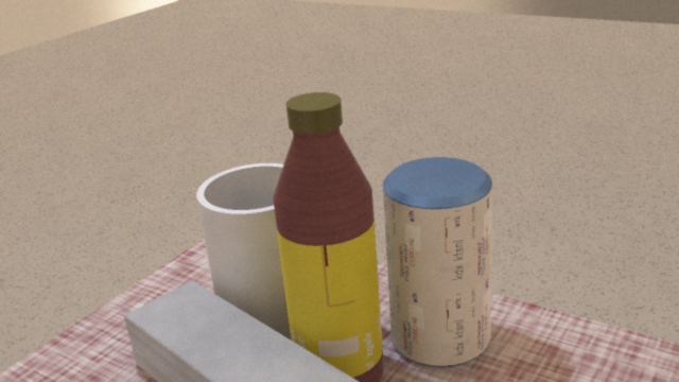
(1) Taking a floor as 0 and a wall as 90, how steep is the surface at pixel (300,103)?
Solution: 0 degrees.
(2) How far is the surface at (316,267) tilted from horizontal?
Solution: 90 degrees.
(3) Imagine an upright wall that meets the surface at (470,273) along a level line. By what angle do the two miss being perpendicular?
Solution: 90 degrees.
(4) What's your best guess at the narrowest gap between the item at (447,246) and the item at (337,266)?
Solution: 1.0 cm.
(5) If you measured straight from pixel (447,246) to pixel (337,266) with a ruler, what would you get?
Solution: 6.6 cm.
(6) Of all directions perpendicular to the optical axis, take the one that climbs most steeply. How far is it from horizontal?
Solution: 64 degrees.
